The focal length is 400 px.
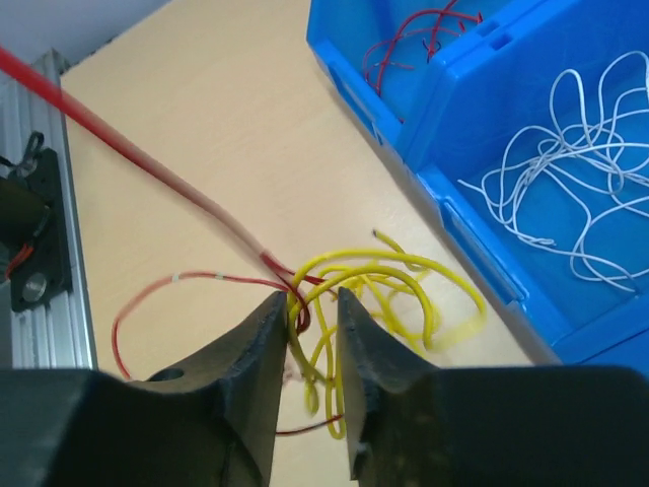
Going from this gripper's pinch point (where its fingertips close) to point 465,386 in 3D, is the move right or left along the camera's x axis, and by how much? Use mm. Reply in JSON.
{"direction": "right", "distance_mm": 17}

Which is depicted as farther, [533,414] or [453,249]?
[453,249]

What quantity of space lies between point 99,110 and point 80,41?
172mm

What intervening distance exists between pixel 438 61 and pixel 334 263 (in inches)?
6.35

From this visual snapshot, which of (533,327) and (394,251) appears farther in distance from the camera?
(394,251)

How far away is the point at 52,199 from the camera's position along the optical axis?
0.439m

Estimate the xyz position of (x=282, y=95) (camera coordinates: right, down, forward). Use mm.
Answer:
(-43, -148, 395)

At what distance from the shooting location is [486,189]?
0.940 ft

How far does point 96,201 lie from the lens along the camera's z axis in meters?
0.430

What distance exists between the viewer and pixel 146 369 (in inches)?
13.31

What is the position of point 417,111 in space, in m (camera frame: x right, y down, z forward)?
(0.053, -0.079, 0.235)

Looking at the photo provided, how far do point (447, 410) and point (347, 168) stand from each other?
1.047 feet

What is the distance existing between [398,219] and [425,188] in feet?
0.196

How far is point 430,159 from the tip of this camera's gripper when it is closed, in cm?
14.5

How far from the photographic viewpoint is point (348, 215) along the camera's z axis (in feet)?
1.068

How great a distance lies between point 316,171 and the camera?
35.0 cm

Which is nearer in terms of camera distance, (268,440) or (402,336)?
(268,440)

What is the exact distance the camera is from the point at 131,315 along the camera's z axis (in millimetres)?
363

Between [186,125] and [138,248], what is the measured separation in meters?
0.140

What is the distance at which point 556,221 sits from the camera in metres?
0.266

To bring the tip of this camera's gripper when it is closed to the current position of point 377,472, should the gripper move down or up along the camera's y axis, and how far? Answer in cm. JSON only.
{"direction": "down", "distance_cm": 1.8}

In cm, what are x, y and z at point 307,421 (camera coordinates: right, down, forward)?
(-1.3, 12.3, 28.0)

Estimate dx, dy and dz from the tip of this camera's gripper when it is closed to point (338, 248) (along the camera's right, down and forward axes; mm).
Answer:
(15, -18, 170)

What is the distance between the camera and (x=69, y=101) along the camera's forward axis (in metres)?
0.512

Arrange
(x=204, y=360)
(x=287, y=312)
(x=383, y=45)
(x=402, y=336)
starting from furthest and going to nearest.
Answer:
(x=383, y=45) > (x=402, y=336) > (x=287, y=312) > (x=204, y=360)

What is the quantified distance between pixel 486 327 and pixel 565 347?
72mm

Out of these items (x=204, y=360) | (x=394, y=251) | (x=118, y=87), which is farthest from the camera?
(x=118, y=87)
